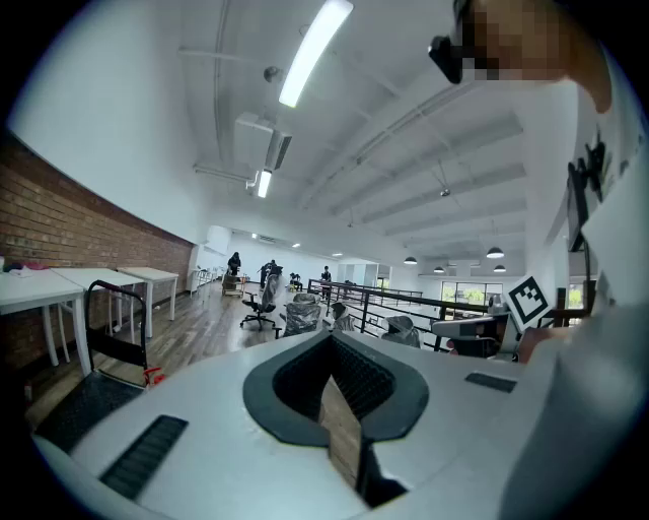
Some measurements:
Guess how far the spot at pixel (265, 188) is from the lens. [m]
Roughly 2.985 m.
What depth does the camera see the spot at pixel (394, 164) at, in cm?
I'd estimate 263.9 cm.
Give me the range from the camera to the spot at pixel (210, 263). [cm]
466.6 cm.
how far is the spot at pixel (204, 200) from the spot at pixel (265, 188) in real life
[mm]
Estimated: 1727 mm.
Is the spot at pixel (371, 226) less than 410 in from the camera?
Yep
